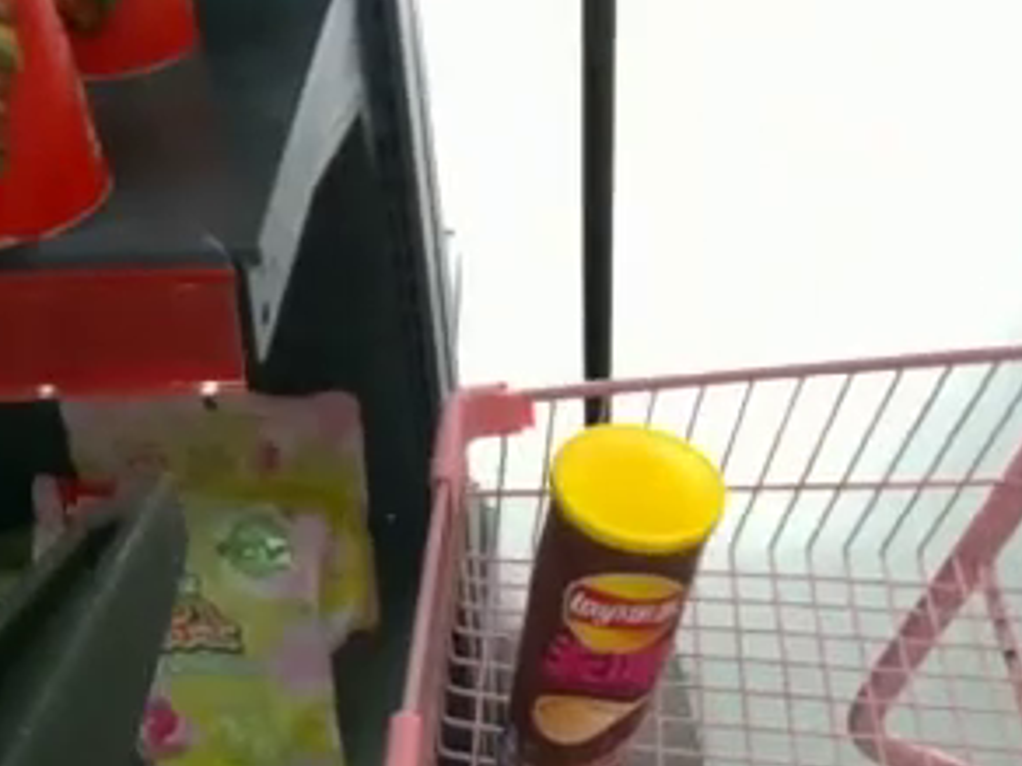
I'm curious how wide the yellow lid is. Report lengths in centimeters. Digits only. -> 6.8
